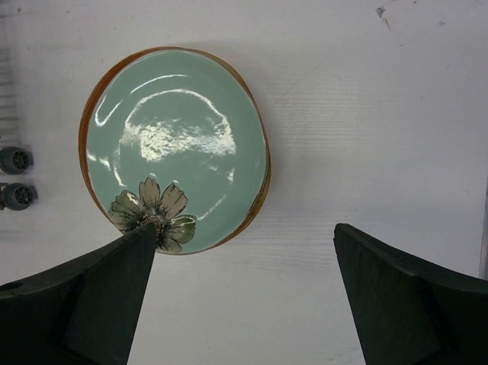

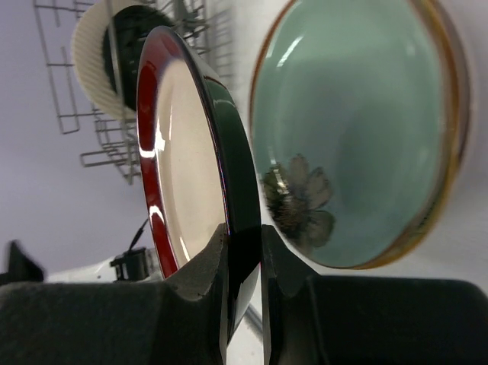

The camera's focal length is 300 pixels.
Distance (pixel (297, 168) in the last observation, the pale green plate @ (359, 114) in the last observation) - 7.6 cm
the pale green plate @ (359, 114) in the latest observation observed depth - 21.4 cm
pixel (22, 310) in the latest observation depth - 3.3 cm
